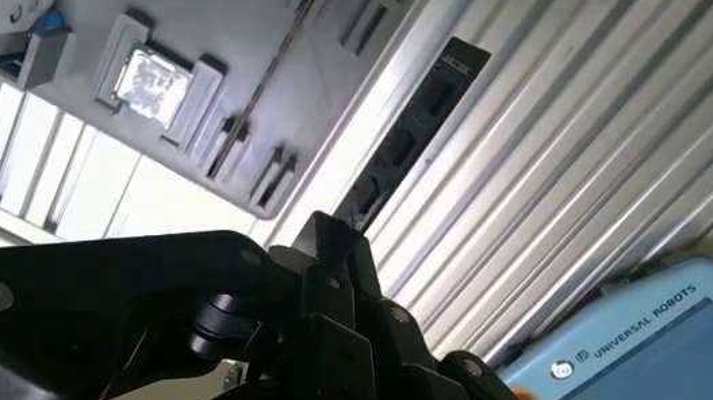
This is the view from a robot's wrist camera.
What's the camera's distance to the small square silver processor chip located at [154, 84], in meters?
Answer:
0.309m
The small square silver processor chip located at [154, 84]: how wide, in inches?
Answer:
1.4in
